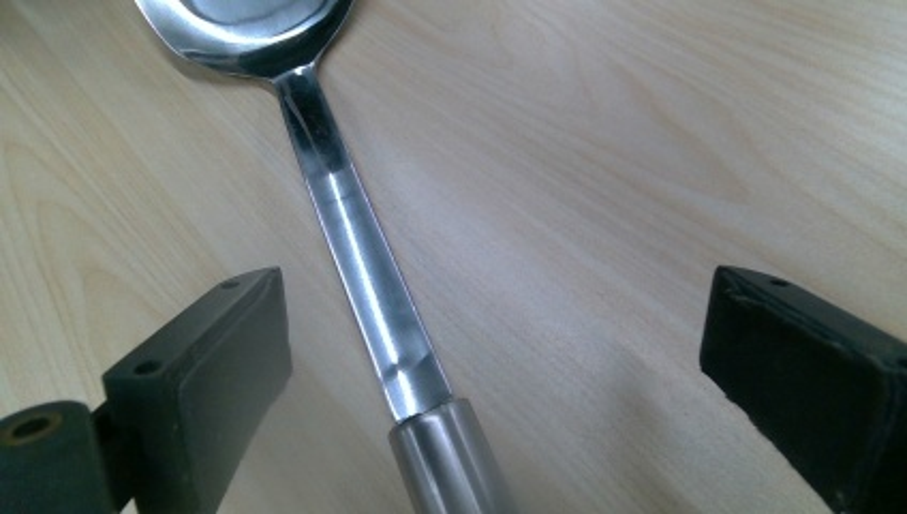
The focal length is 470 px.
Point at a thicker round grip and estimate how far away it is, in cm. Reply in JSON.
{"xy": [450, 459], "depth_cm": 12.0}
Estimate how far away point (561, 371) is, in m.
0.13
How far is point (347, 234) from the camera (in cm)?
15.3
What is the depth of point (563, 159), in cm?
15.8
